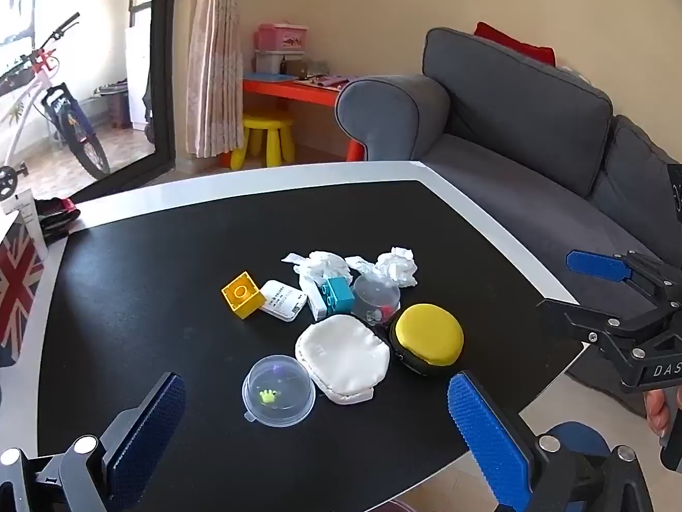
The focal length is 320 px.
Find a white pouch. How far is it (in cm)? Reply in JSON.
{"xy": [344, 357], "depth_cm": 27.2}
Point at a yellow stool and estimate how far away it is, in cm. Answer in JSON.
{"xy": [275, 123], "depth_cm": 132.9}
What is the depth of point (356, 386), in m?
0.251
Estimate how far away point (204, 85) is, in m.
1.073
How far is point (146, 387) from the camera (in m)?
0.241
